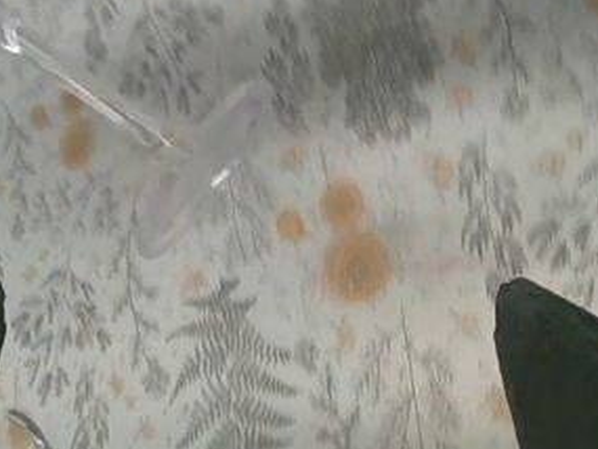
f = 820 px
The camera is separated from the surface at (120, 439) by 0.572 m.
Looking through the camera, the surface at (236, 378) is about 0.535 m away.
Measured point to point, the surface at (328, 399) and the surface at (173, 416) are 0.118 m apart.
